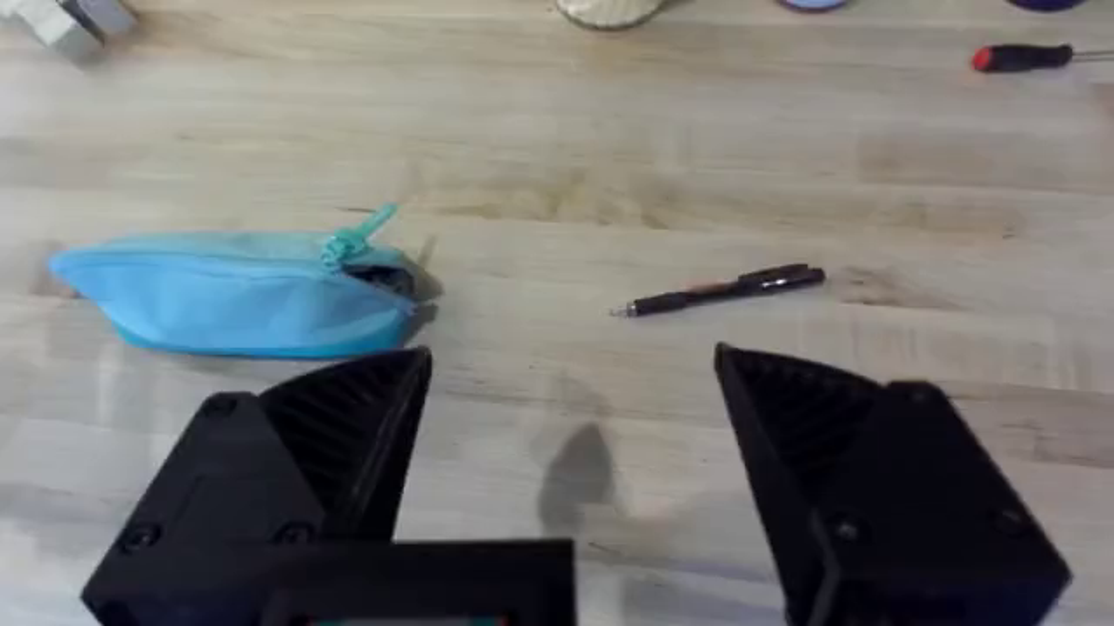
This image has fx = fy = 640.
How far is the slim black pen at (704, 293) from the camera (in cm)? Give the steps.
Actual span ≈ 14.3 cm
Edge pixels: (613, 312), (824, 270)
Apparent span = √((824 - 613)² + (312 - 270)²) = 215 px
Depth = focal length × actual span / apparent span = 640 × 14.3 / 215 = 42.6 cm
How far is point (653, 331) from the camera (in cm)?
43.1
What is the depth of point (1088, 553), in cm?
36.2
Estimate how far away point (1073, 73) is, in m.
0.457
